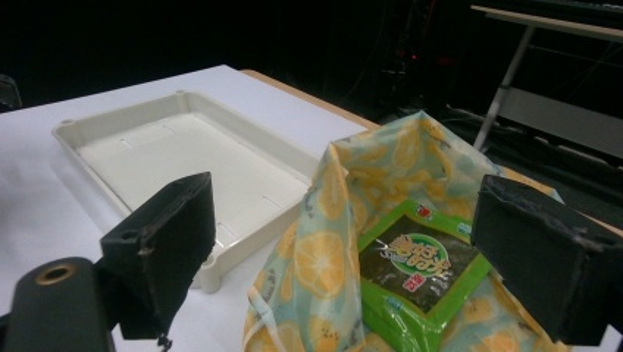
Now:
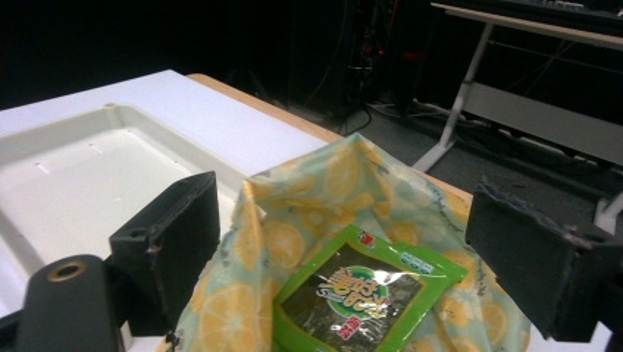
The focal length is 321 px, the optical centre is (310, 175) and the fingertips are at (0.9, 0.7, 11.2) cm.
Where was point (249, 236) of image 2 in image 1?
[331, 193]
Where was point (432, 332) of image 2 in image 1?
[489, 293]
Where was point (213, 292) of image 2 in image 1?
[302, 237]
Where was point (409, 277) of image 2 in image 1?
[466, 244]
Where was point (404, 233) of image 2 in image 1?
[458, 209]
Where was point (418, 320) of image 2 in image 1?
[477, 279]
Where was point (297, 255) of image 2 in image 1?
[361, 222]
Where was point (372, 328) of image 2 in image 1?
[435, 284]
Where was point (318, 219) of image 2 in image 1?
[377, 193]
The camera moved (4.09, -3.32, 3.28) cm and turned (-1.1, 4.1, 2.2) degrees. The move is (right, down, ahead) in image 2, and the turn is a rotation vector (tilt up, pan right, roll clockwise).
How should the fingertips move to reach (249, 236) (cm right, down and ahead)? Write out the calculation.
Match in image 1: (331, 193)
Lens distortion: small
With the camera's turn undone = (331, 193) rotated by (1.1, -4.1, -2.2) degrees = (309, 186)
Parallax in x = 309 - 249 = 60 px
Pixels from centre = 309 - 310 = -1 px
Depth = (focal length * move right - pixels from centre * move ahead) / parallax = (321 * 4.09 - (-1) * 3.28) / 60 = (1312.89 - (-3.28)) / 60 = 1316.17 / 60 = 21.9 cm
Right of the camera = (x - centre x) * depth / focal length = (249 - 310) * 21.9 / 321 = -4.2 cm
Down from the camera = (y - centre y) * depth / focal length = (236 - 175) * 21.9 / 321 = 4.2 cm
Offset = (right, down, depth) - fingertips = (-4.2, 4.2, 21.9) - (0.9, 0.7, 11.2) = (-5.1, 3.5, 10.7) cm
Would closing now pinch that exact spot? no
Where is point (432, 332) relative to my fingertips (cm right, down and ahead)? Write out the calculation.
Match in image 1: (489, 293)
Lens distortion: small
With the camera's turn undone = (489, 293) rotated by (1.1, -4.1, -2.2) degrees = (463, 276)
Parallax in y = 276 - 332 = -56 px
Pixels from centre = 276 - 175 = 101 px
Depth = (focal length * move down - pixels from centre * move ahead) / parallax = (321 * (-3.32) - 101 * 3.28) / (-56) = (-1065.72 - 331.28) / (-56) = -1397 / (-56) = 24.9 cm
Right of the camera ≈ 9.6 cm
Down from the camera ≈ 12.4 cm
Offset = (right, down, depth) - fingertips = (9.6, 12.4, 24.9) - (0.9, 0.7, 11.2) = (8.7, 11.7, 13.7) cm
Would closing now pinch that exact spot? no
